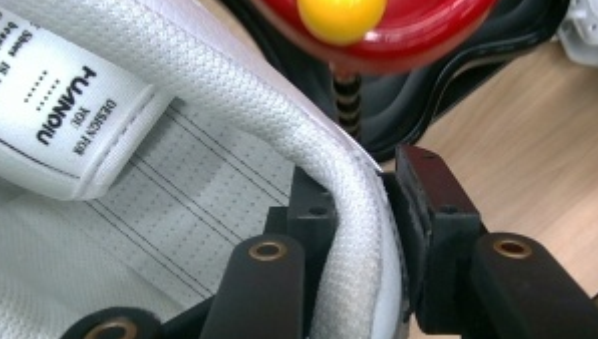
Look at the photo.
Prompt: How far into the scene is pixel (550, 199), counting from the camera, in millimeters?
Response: ~452 mm

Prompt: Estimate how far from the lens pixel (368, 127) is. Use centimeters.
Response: ~38.7 cm

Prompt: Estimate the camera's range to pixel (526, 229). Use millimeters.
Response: ~450 mm

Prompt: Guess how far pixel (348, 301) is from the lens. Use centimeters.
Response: ~7.7 cm

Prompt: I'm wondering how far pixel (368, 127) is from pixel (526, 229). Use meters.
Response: ~0.220 m

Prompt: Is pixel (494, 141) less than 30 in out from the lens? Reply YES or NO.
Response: YES

